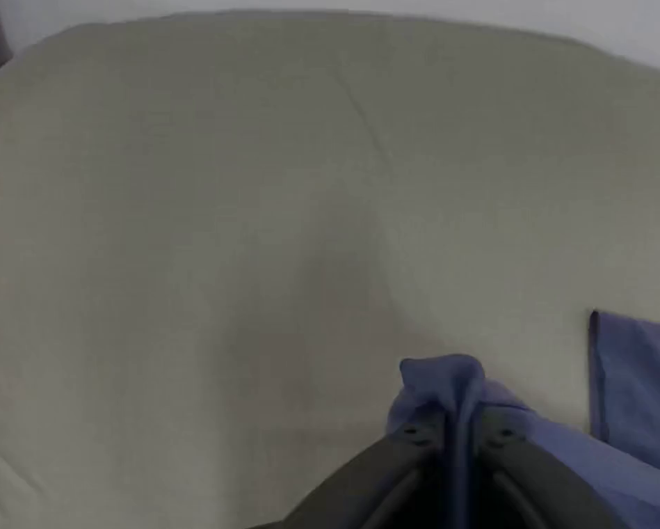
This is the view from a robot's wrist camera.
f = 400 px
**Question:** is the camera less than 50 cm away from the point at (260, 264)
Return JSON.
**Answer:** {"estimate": true}

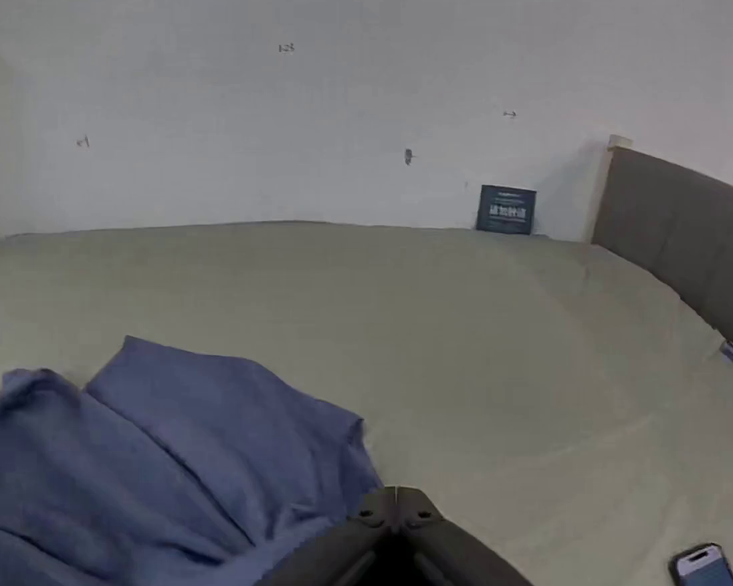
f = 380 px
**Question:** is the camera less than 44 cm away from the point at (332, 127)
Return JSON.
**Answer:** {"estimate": false}

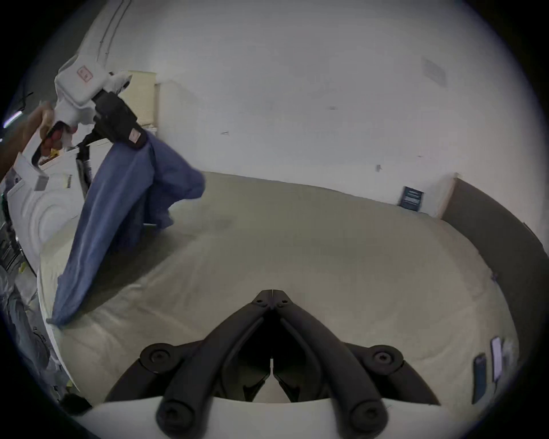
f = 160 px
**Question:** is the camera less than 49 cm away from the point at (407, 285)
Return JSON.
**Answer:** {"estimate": true}

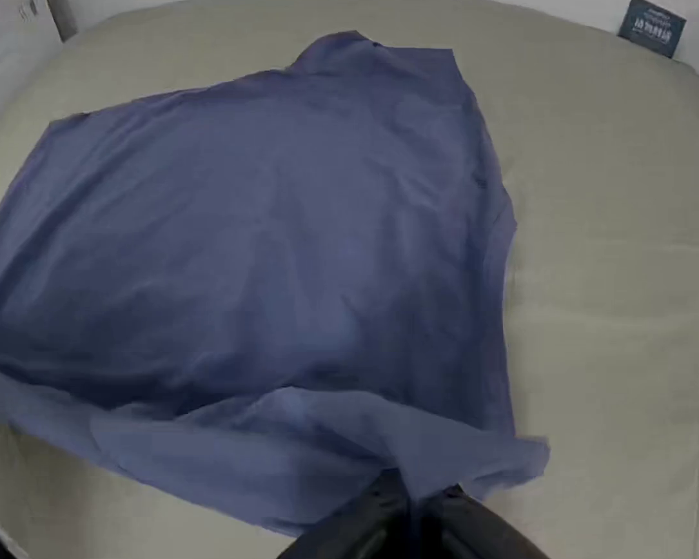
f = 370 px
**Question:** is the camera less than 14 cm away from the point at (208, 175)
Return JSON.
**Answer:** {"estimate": false}

